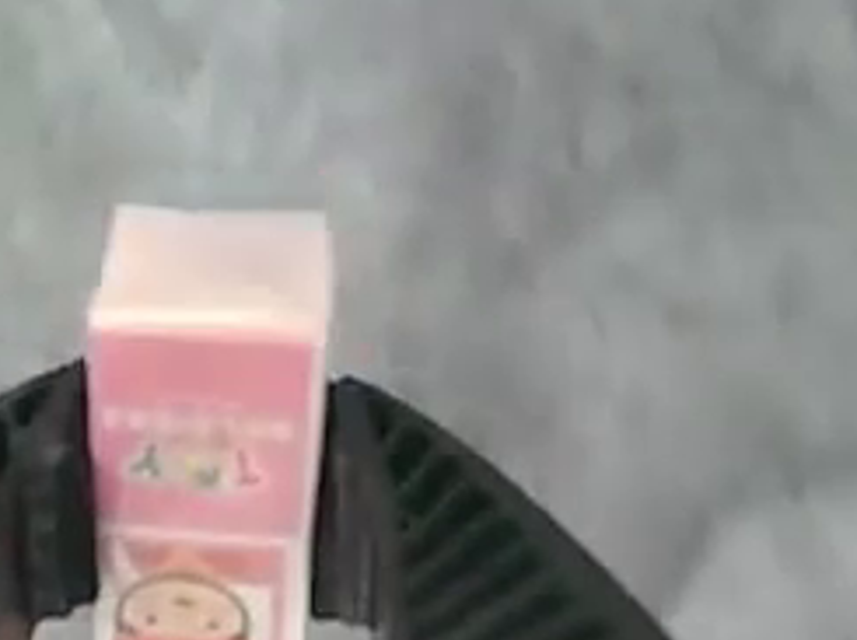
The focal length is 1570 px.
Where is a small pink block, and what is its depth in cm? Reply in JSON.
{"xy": [208, 389], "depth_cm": 11.7}
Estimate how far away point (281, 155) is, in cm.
17.3
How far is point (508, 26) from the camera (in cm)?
17.2
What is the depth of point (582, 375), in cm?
17.9
